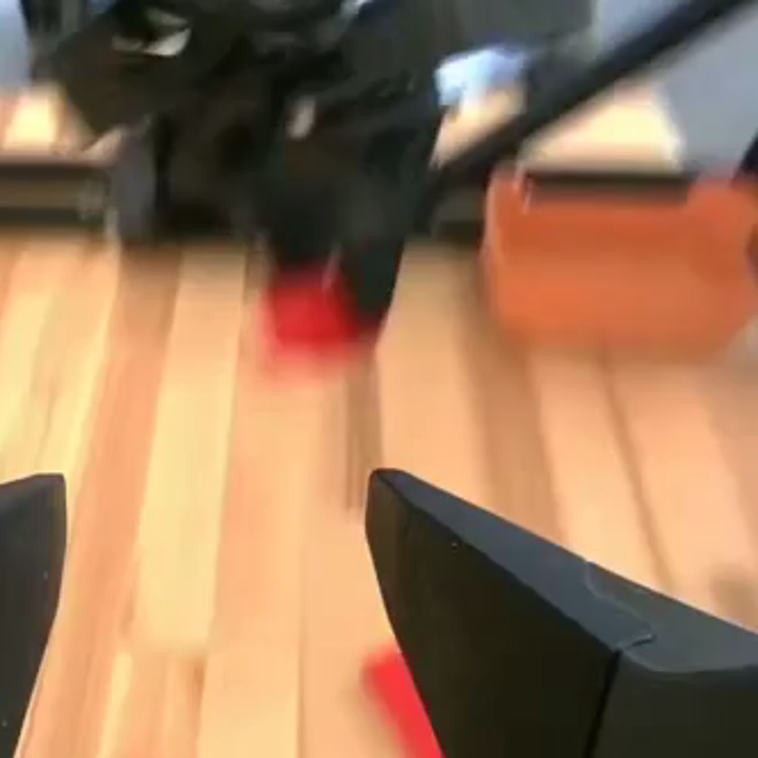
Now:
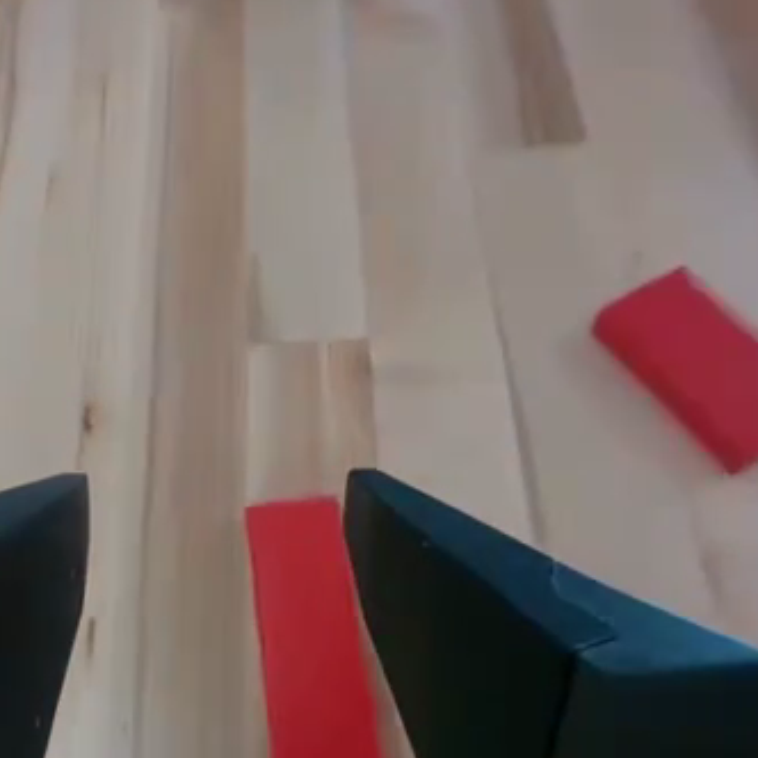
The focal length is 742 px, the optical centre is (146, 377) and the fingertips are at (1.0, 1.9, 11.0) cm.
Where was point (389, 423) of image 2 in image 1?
[208, 731]
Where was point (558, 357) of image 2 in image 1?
[339, 701]
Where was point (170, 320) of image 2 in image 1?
[65, 608]
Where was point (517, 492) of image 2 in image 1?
out of view
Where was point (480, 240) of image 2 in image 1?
[300, 589]
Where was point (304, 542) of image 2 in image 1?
out of view
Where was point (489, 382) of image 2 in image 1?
[285, 712]
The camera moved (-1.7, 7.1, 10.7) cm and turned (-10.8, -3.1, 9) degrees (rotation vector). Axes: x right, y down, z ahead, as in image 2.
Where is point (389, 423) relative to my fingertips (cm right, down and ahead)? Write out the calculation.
Same point in image 1: (208, 731)
Lens distortion: small
With the camera's turn undone = (208, 731) rotated by (10.8, 3.1, -9) degrees = (284, 558)
Shift in y = 558 - 423 = 135 px
Pixels from centre = 558 - 377 = 181 px
Depth = (focal length · move down - pixels from centre · move ahead) / shift = (742 · 7.1 - 181 · 10.7) / 135 = (5268.2 - 1936.7) / 135 = 3331.5 / 135 = 24.7 cm
Right of the camera = (x - centre x) · depth / focal length = (389 - 146) · 24.7 / 742 = 8.1 cm
Down from the camera = (y - centre y) · depth / focal length = (423 - 377) · 24.7 / 742 = 1.5 cm
Offset = (right, down, depth) - fingertips = (8.1, 1.5, 24.7) - (1.0, 1.9, 11.0) = (7.1, -0.4, 13.7) cm
Between the fingers? no
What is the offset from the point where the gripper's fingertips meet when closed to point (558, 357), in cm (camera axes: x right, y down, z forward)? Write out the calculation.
Same point in image 1: (339, 701)
Lens distortion: small
With the camera's turn undone = (339, 701) rotated by (10.8, 3.1, -9) degrees = (406, 515)
Shift in y = 515 - 357 = 158 px
Pixels from centre = 515 - 377 = 138 px
Depth = (focal length · move down - pixels from centre · move ahead) / shift = (742 · 7.1 - 138 · 10.7) / 158 = (5268.2 - 1476.6) / 158 = 3791.6 / 158 = 24.0 cm
Right of the camera = (x - centre x) · depth / focal length = (558 - 146) · 24.0 / 742 = 13.3 cm
Down from the camera = (y - centre y) · depth / focal length = (357 - 377) · 24.0 / 742 = -0.6 cm
Offset = (right, down, depth) - fingertips = (13.3, -0.6, 24.0) - (1.0, 1.9, 11.0) = (12.3, -2.5, 13.0) cm
Between the fingers? no
